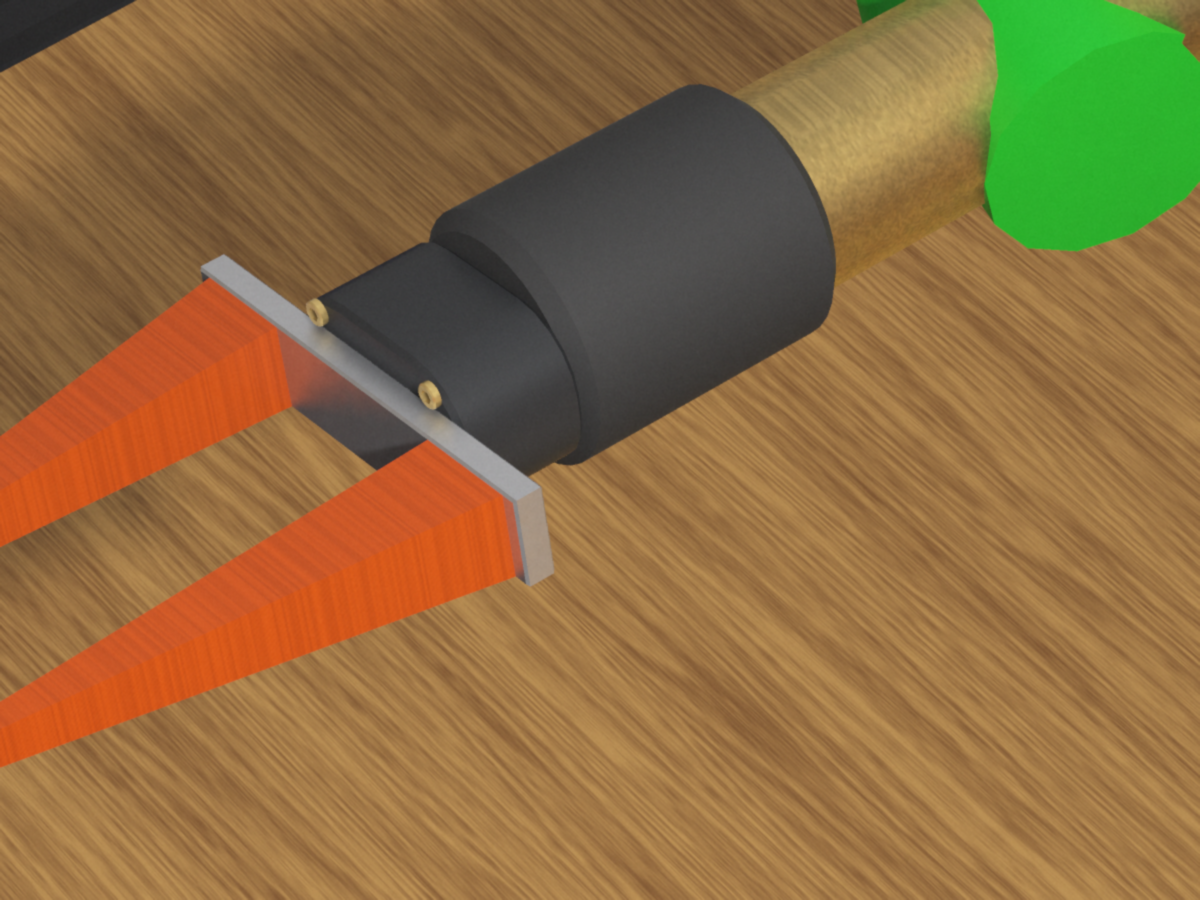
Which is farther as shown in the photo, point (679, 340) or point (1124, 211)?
point (1124, 211)

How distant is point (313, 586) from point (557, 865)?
397mm

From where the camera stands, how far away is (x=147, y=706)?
0.76 metres

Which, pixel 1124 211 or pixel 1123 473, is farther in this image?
pixel 1123 473

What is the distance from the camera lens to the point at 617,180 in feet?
2.68

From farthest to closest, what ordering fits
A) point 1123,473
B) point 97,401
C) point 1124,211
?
point 1123,473 → point 1124,211 → point 97,401

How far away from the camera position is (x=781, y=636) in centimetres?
120.1

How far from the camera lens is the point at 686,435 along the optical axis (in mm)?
1248

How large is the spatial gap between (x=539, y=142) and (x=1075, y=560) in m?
0.21

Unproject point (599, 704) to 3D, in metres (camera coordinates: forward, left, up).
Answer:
(1.188, 0.000, -0.065)

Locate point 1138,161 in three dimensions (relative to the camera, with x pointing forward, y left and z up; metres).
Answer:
(0.867, -0.100, 0.054)

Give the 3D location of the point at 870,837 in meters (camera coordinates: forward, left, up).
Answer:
(1.157, -0.067, -0.096)

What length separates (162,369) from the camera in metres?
0.82

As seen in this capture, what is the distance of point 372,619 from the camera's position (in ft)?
2.55

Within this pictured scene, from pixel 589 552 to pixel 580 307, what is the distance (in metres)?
0.42

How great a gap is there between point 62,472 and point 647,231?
0.11 metres

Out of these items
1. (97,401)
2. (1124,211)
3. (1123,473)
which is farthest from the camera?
(1123,473)

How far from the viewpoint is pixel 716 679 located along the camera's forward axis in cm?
119.2

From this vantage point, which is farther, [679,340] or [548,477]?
[548,477]

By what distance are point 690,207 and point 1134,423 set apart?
451 millimetres

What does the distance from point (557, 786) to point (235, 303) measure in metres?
0.36

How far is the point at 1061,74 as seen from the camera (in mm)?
842

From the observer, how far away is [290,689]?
3.915ft
